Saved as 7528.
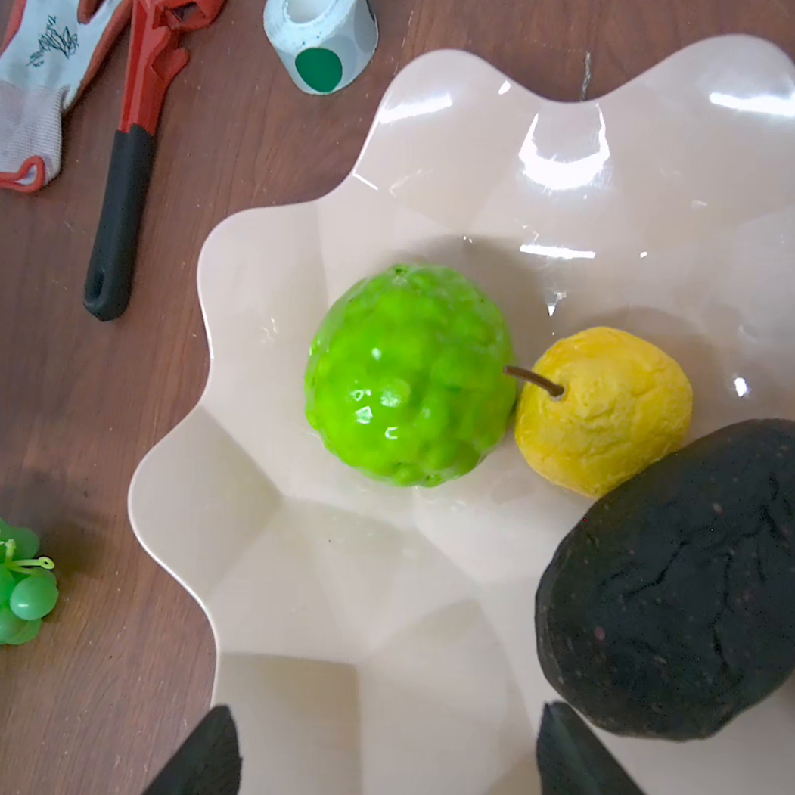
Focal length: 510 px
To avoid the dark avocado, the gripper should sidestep left.
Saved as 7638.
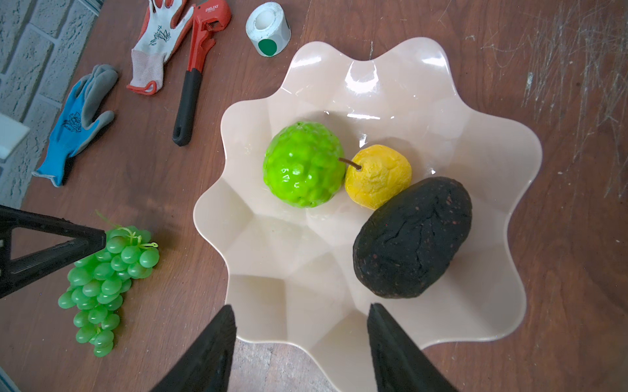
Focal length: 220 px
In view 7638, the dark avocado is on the right.
